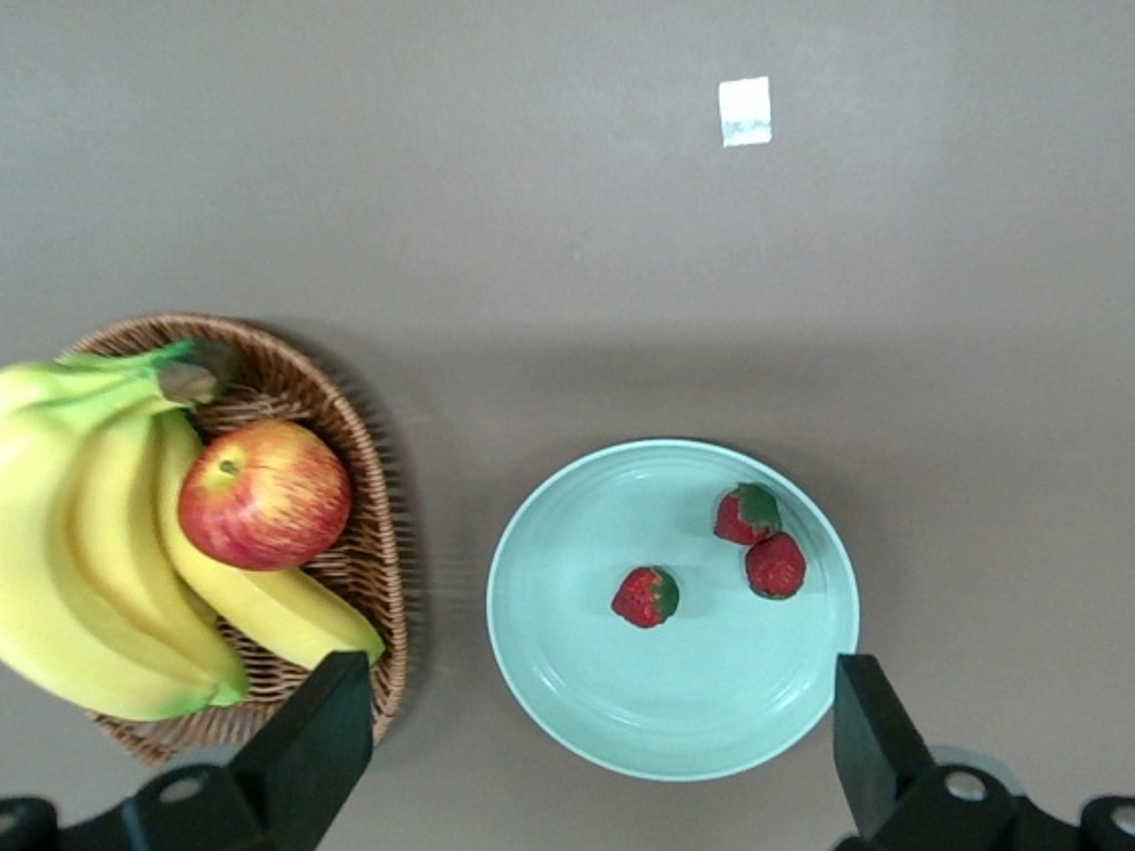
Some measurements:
Find the true width of the small white tag. Use a full sentence.
In reality, the small white tag is 2.5 cm wide.
Which has more distance from the camera: the red-yellow apple or the plate? Use a full sentence.
Of the plate and the red-yellow apple, the camera is farther from the plate.
distance from camera to the small white tag? Use a full sentence.
From the look of it, the small white tag is 38.8 cm from the camera.
